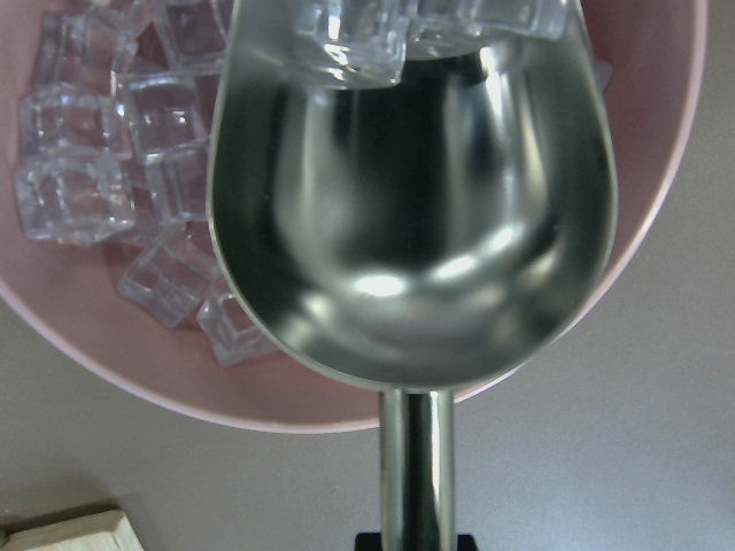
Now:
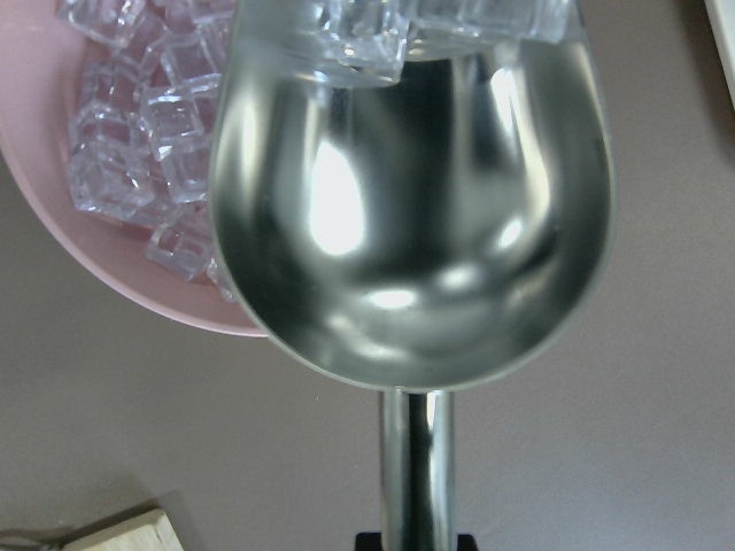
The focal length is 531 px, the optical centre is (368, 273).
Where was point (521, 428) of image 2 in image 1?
[515, 462]
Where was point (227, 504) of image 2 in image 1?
[194, 509]
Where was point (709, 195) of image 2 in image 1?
out of view
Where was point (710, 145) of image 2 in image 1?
out of view
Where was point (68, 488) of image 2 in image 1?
[16, 481]
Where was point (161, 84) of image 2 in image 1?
[150, 60]
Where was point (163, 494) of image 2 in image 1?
[124, 494]
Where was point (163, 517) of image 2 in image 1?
[123, 519]
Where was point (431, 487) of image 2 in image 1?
moved
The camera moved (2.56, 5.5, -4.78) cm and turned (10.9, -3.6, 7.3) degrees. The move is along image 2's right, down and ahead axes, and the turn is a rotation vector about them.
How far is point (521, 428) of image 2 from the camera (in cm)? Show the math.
In image 1: (515, 462)
Lens distortion: small
Without the rotation = (515, 462) rotated by (-10.9, 3.6, -7.3) degrees = (599, 566)
Disparity in y = 566 - 428 = 138 px
Pixels from centre = 566 - 273 = 293 px
Depth = (focal length × move down - pixels from centre × move ahead) / disparity = (531 × 5.5 - 293 × (-4.78)) / 138 = (2920.5 - (-1400.54)) / 138 = 4321.04 / 138 = 31.3 cm
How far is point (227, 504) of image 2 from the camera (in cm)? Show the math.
In image 1: (194, 509)
Lens distortion: small
Without the rotation = (194, 509) rotated by (-10.9, 3.6, -7.3) degrees = (253, 658)
Disparity in y = 658 - 504 = 154 px
Pixels from centre = 658 - 273 = 385 px
Depth = (focal length × move down - pixels from centre × move ahead) / disparity = (531 × 5.5 - 385 × (-4.78)) / 154 = (2920.5 - (-1840.3)) / 154 = 4760.8 / 154 = 30.9 cm
